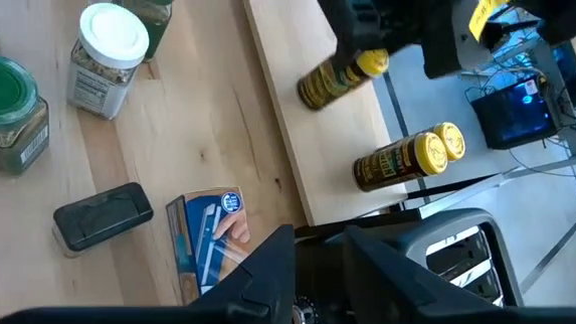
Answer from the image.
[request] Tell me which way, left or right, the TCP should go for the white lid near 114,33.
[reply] Left.
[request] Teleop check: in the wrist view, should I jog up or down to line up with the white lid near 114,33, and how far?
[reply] Up 7.4 centimeters.
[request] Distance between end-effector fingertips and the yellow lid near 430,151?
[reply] 29.7 centimeters.
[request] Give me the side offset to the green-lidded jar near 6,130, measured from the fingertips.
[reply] Left 17.8 centimeters.
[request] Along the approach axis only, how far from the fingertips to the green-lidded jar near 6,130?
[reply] 9.3 centimeters.
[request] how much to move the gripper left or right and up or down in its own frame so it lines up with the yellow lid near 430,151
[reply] Right 14.7 centimeters, down 3.9 centimeters.
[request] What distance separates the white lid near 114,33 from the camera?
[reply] 23.0 centimeters.
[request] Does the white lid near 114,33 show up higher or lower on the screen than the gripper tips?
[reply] Higher.
